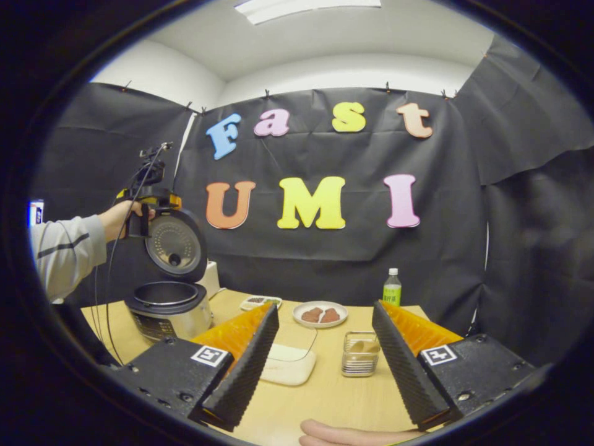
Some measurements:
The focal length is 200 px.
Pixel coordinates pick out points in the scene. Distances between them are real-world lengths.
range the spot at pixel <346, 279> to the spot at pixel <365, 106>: 118.3 cm
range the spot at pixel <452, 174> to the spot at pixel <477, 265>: 56.9 cm
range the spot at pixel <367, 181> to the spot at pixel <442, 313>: 90.9 cm
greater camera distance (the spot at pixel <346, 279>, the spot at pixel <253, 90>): The spot at pixel <253, 90>
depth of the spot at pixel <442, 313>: 71.9 cm
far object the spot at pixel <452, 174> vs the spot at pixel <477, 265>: The spot at pixel <452, 174>
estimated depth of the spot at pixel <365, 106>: 98.5 cm
